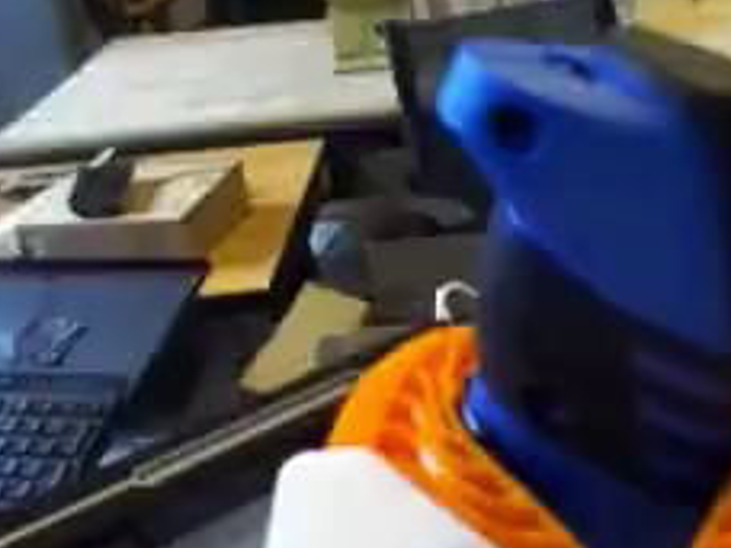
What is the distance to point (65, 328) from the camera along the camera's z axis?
102.7 cm

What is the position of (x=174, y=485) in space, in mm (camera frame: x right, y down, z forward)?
(-45, 52, 306)

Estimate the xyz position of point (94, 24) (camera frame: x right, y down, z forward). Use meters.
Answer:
(-0.650, -0.624, 3.123)

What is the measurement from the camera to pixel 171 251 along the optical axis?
143.7 cm

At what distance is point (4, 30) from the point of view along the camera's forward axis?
2790 millimetres

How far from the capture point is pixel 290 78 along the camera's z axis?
7.263 ft

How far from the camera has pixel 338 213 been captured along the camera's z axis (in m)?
1.566

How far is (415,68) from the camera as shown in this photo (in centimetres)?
180.5

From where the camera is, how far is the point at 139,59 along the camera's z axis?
8.124ft

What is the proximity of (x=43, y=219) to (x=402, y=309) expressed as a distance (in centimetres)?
51.3

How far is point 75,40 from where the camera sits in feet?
9.617

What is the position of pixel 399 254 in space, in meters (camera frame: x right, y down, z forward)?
(0.039, -0.021, 1.306)

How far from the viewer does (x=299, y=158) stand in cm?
173.4
